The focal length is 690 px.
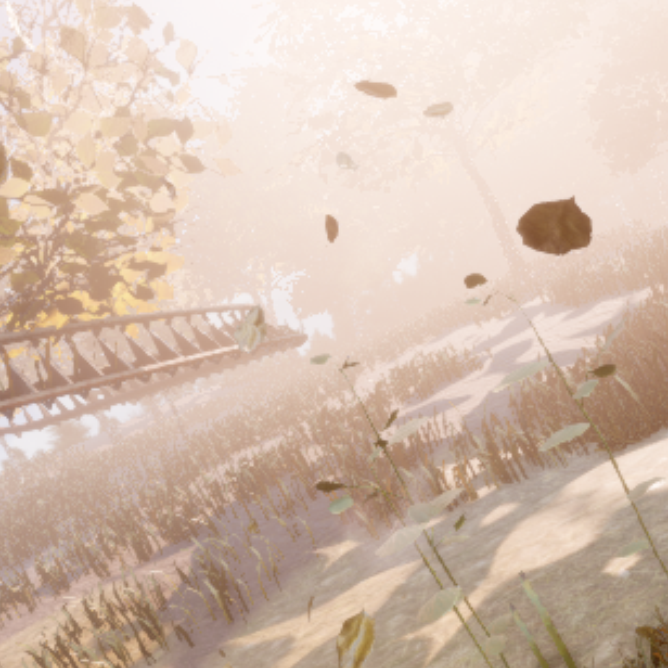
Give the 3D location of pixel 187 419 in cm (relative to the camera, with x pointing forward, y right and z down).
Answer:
(6211, -1269, 779)

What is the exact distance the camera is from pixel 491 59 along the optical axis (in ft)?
118

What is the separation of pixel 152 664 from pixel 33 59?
1173cm

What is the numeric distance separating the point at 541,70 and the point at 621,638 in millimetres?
47816

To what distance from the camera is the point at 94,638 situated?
16.7m

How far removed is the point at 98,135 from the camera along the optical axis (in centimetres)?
1434

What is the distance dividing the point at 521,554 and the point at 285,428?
2561 cm

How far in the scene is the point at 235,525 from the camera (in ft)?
67.0

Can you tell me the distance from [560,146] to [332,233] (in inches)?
2722

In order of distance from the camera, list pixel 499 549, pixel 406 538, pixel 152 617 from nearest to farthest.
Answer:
pixel 406 538
pixel 499 549
pixel 152 617

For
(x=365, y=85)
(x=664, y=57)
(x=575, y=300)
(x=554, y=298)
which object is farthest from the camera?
(x=664, y=57)

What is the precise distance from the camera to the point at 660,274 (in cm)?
2504

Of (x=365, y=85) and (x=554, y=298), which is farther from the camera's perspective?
(x=554, y=298)

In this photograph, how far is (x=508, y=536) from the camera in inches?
401

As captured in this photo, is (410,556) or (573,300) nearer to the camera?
(410,556)

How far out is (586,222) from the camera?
2.53 meters

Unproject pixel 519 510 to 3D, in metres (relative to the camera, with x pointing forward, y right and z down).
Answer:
(11.35, 3.16, 3.01)

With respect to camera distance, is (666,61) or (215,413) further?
(215,413)

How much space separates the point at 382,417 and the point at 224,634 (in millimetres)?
11559

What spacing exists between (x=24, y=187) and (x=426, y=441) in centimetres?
1170

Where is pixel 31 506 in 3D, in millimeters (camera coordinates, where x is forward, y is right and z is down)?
(41644, -17620, 10301)

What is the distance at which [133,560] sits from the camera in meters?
22.1

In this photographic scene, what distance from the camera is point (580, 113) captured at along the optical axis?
214 ft
